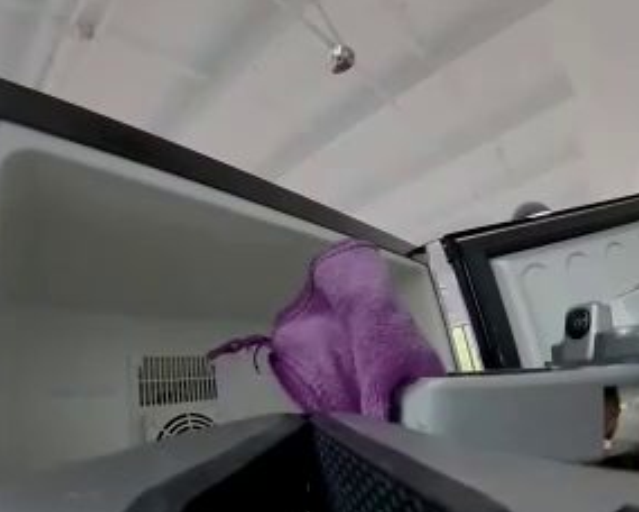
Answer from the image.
Operator: which one closer to camera, the point at (x=153, y=68) or the point at (x=265, y=111)?
1) the point at (x=265, y=111)
2) the point at (x=153, y=68)
Robot: 2) the point at (x=153, y=68)
Operator: Of the two, the point at (x=510, y=178) and the point at (x=93, y=28), which one is farther back?
1) the point at (x=93, y=28)
2) the point at (x=510, y=178)
Robot: 2) the point at (x=510, y=178)
Operator: Give me the range from the camera to the point at (x=380, y=30).
1) 1.43 m
2) 0.78 m
3) 4.72 m
4) 2.59 m
Robot: 4) 2.59 m
